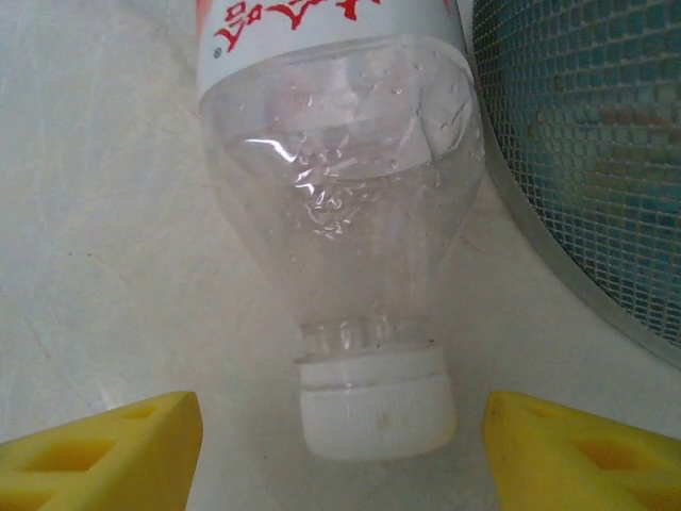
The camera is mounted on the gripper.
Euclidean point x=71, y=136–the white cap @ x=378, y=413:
14.8 cm.
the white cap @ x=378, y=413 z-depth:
7.5 cm.
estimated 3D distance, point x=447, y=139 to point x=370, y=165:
1.8 cm.
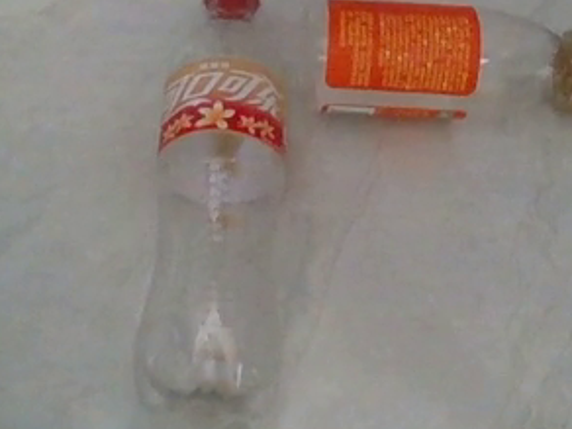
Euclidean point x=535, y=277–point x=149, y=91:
23.2 cm.
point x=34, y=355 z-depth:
36.2 cm.
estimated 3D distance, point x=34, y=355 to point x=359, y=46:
21.5 cm.
